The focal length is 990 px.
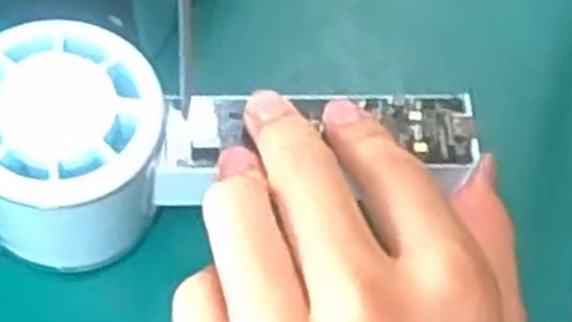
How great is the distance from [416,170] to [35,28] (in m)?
0.12

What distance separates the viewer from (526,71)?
13.81 inches

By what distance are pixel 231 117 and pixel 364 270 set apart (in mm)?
89

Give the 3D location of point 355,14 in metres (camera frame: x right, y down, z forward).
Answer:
(0.025, -0.053, 0.361)

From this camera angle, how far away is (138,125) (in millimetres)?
273

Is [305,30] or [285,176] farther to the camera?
[305,30]

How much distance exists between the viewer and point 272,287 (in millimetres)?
224

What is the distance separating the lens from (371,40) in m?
0.36

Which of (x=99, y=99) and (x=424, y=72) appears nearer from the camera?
(x=99, y=99)

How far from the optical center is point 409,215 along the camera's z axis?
0.23m

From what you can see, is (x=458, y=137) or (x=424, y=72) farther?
(x=424, y=72)

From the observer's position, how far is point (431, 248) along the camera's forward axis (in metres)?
0.22

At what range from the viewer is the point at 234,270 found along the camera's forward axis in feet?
0.76

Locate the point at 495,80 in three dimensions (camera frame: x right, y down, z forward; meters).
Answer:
(0.074, -0.028, 0.348)

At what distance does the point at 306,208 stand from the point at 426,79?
13.1 centimetres

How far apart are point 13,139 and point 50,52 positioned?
0.03 metres

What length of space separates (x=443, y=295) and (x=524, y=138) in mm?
131

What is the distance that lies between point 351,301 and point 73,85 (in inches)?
4.24

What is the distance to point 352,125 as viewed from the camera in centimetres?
28.5

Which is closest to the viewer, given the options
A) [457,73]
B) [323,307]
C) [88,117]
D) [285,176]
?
[323,307]

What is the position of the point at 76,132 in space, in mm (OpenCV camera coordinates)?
(-57, -8, 269)

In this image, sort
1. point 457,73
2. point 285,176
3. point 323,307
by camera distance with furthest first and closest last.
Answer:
point 457,73
point 285,176
point 323,307

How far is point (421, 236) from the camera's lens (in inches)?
8.96
